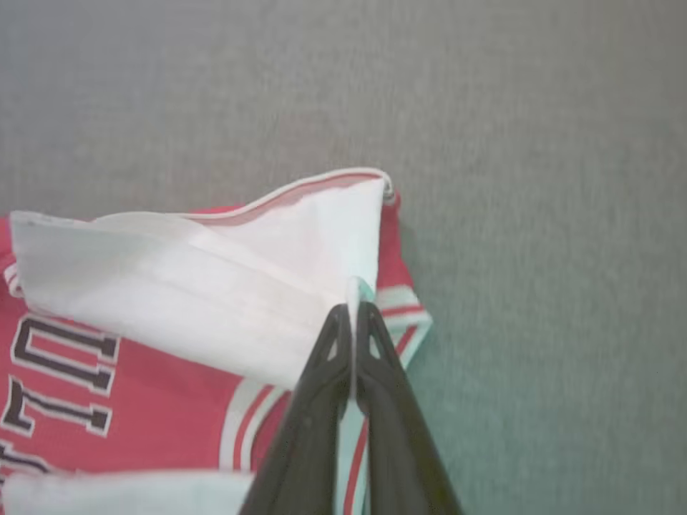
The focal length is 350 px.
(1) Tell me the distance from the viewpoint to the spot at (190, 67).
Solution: Roughly 8.4 inches from the viewpoint.
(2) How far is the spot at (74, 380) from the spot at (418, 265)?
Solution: Roughly 6.7 inches.
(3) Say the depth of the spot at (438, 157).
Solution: Estimated at 6.9 inches.
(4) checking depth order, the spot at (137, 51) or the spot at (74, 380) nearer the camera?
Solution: The spot at (74, 380) is closer to the camera.
